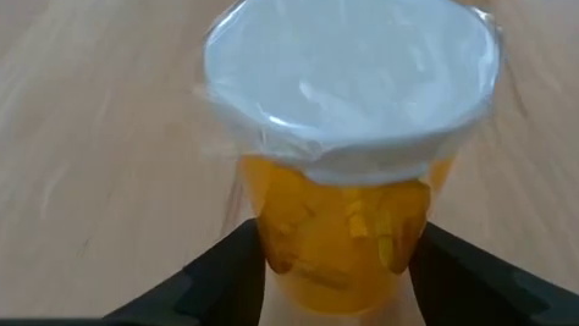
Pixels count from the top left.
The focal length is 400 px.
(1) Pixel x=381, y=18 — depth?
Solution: Approx. 0.063 meters.
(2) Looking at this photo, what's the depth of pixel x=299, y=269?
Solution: Approx. 0.086 meters.
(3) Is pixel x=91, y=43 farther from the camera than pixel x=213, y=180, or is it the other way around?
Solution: Pixel x=91, y=43.
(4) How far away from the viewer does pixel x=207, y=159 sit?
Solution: Approx. 0.165 meters.
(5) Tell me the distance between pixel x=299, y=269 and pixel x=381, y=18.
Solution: Approx. 0.053 meters.
